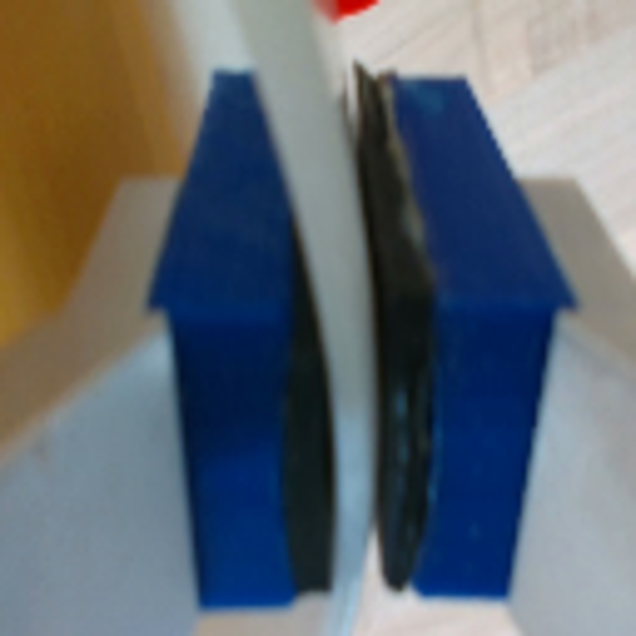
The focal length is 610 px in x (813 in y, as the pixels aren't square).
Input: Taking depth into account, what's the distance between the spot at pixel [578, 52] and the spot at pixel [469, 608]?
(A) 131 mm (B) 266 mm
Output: (B) 266 mm
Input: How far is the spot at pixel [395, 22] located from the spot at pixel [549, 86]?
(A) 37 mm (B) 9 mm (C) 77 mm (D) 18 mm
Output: (C) 77 mm
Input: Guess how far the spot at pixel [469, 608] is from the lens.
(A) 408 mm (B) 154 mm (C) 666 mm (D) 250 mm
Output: (A) 408 mm
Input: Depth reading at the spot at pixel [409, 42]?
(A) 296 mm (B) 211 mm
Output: (A) 296 mm
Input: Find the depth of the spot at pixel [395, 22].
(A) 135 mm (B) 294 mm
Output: (B) 294 mm
